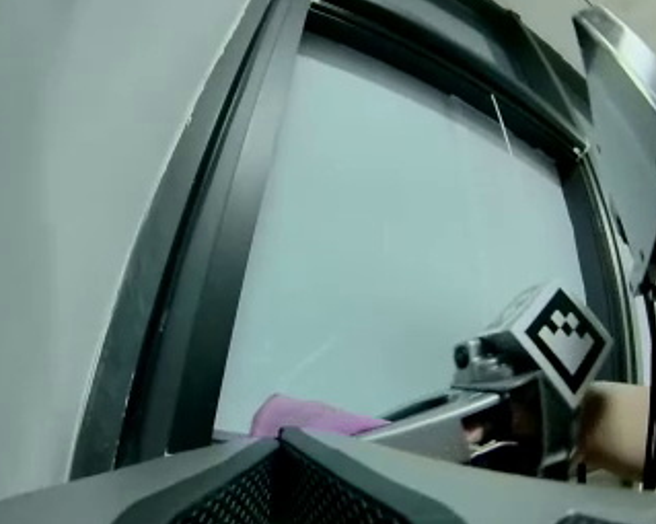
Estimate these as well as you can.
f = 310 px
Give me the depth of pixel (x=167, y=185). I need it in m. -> Looks like 0.251 meters.
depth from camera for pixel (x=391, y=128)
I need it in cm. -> 55.7 centimeters or so.
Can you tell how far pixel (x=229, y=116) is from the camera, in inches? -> It's roughly 13.2 inches from the lens.
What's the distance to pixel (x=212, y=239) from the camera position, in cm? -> Pixel (x=212, y=239) sits about 26.8 centimeters away.
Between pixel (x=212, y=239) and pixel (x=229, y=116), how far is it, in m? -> ~0.167 meters
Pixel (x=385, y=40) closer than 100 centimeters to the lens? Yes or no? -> yes
